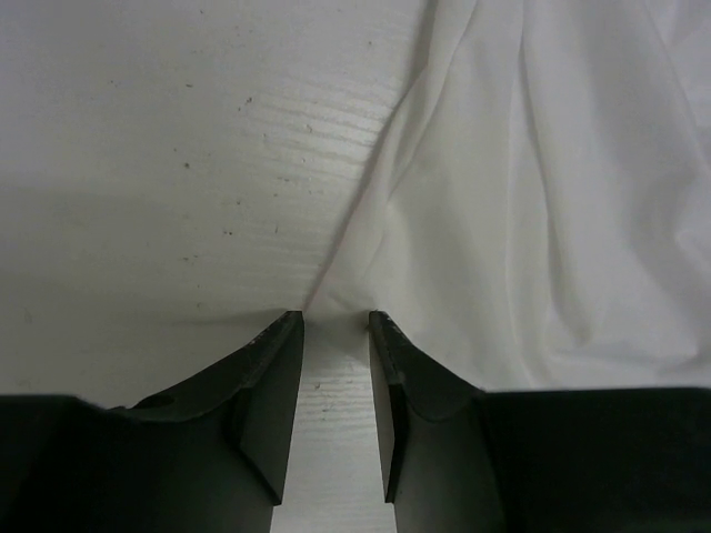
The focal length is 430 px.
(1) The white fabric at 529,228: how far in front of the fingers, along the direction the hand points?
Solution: Around 0.043 m.
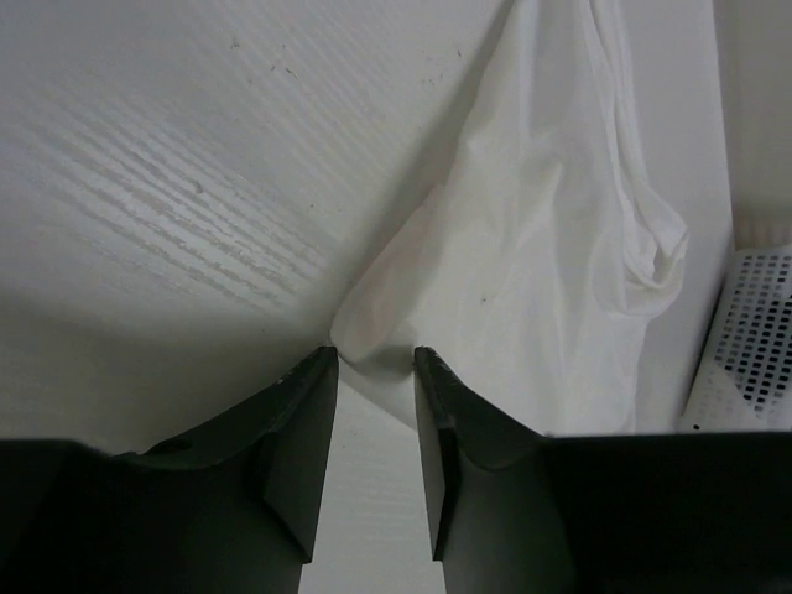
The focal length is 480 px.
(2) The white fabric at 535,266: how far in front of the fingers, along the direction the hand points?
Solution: Around 0.083 m.
